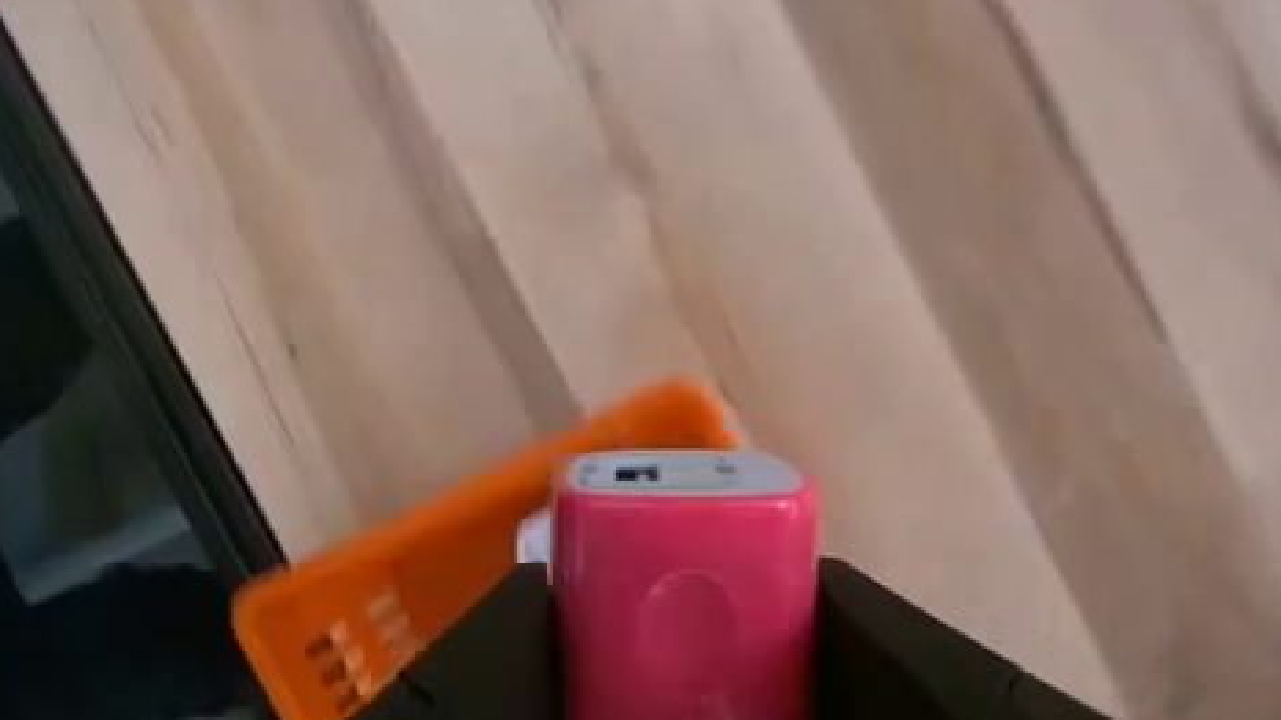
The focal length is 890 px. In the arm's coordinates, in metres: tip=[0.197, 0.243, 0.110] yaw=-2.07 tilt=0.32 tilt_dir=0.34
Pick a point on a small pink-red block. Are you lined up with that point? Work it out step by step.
Small pink-red block: pixel (680, 603)
Spot straight below the gripper: (700, 598)
Gap right in the image ≈ 0.001 m
Gap up in the image ≈ 0.006 m
Image right, in the arm's axes = (cos(yaw), sin(yaw)) = (cos(-2.07), sin(-2.07)) = (-0.479, -0.878)
Image up, in the arm's axes = (-sin(yaw), cos(yaw)) = (0.878, -0.479)
Move = gap right × image right + gap up × image up = 0.001 × (-0.479, -0.878) + 0.006 × (0.878, -0.479) = (0.005, -0.004) m
Goal = tip + move = (0.197, 0.243) + (0.005, -0.004) = (0.202, 0.239) m
Length of the move = √(0.005² + (-0.004)²) = 0.006 m
Lined up (within 0.02 m)? 0.006 < 0.02, so yes
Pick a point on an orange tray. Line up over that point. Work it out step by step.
Orange tray: pixel (432, 586)
Spot straight below the gripper: (700, 598)
Gap right in the image ≈ -0.089 m
Gap up in the image ≈ -0.039 m
Image right, in the arm's axes = (cos(yaw), sin(yaw)) = (cos(-2.07), sin(-2.07)) = (-0.479, -0.878)
Image up, in the arm's axes = (-sin(yaw), cos(yaw)) = (0.878, -0.479)
Move = gap right × image right + gap up × image up = -0.089 × (-0.479, -0.878) + (-0.039) × (0.878, -0.479) = (0.008, 0.097) m
Goal = tip + move = (0.197, 0.243) + (0.008, 0.097) = (0.205, 0.340) m
Length of the move = √(0.008² + 0.097²) = 0.097 m
Lined up already (within 0.02 m)? 0.097 ≥ 0.02, so no
